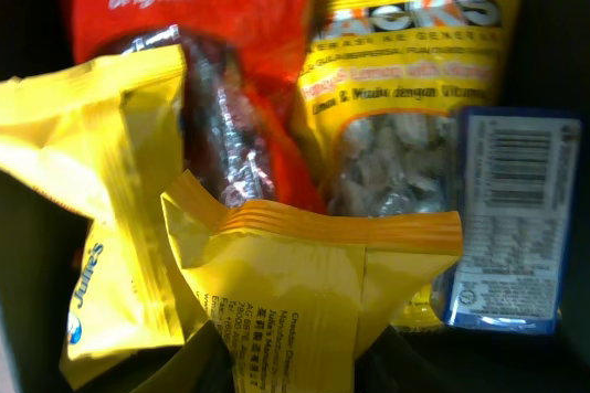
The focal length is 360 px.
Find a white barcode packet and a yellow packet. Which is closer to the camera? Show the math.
White barcode packet: pixel (519, 142), depth ~ 11.3 cm
Yellow packet: pixel (303, 277), depth ~ 6.9 cm
Compare the depths: 6.9 < 11.3
Answer: yellow packet
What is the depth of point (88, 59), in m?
0.12
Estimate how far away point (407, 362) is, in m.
0.06
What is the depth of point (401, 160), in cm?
13.8
